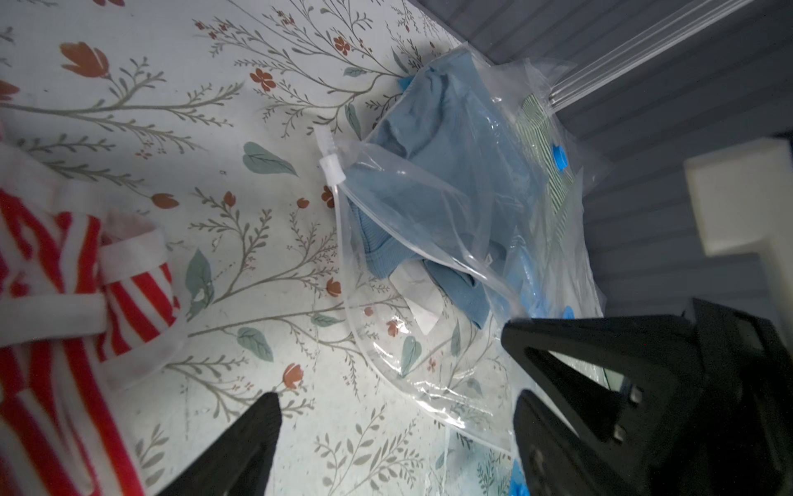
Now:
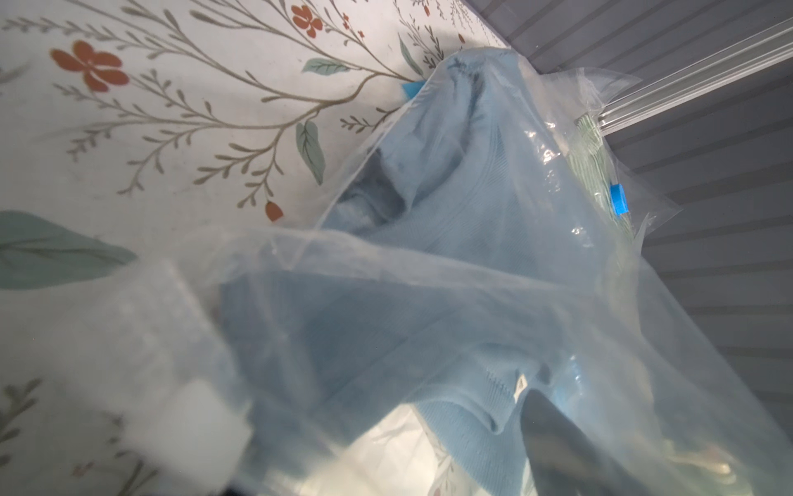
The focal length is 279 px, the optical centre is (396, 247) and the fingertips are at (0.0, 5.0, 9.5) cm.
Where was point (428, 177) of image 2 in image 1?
[419, 140]
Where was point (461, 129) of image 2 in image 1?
[437, 109]
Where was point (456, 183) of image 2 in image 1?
[436, 143]
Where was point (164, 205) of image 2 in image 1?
[298, 144]
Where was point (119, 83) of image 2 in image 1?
[272, 87]
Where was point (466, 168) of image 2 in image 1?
[442, 133]
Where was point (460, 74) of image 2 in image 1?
[434, 75]
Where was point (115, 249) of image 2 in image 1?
[284, 161]
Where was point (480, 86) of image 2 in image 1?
[446, 82]
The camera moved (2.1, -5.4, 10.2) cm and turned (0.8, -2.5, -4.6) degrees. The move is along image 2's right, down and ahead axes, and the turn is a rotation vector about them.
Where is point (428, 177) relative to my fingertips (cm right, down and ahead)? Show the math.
Match in image 1: (419, 140)
Lens distortion: small, but non-square pixels can throw off triangulation
Depth by eye ≈ 15.6 cm
Right of the camera ≈ 1.8 cm
Down from the camera ≈ -3.6 cm
From the fingertips = (right, down, depth) − fingertips = (1.8, -3.6, 15.6) − (0.0, 5.0, 9.5) = (1.8, -8.6, 6.1) cm
Would the fingertips close on that exact spot? no
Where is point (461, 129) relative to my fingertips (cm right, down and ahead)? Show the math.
Match in image 1: (437, 109)
Lens distortion: small, but non-square pixels can throw off triangulation
Depth by eye ≈ 17.8 cm
Right of the camera ≈ 4.2 cm
Down from the camera ≈ -7.1 cm
From the fingertips = (right, down, depth) − fingertips = (4.2, -7.1, 17.8) − (0.0, 5.0, 9.5) = (4.2, -12.1, 8.3) cm
Would the fingertips close on that exact spot? no
